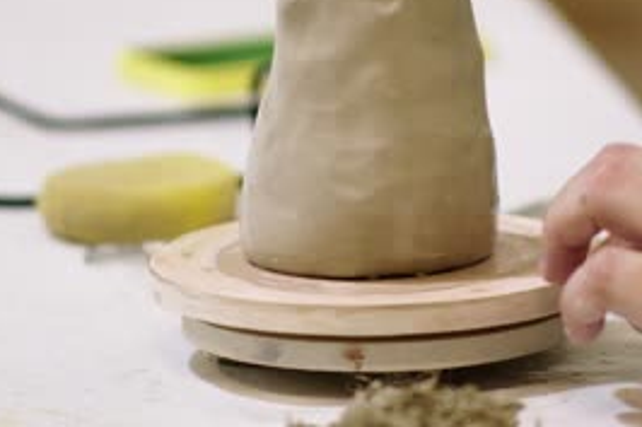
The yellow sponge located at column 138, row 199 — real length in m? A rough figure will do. 0.1
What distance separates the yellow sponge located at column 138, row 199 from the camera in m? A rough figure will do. 1.5
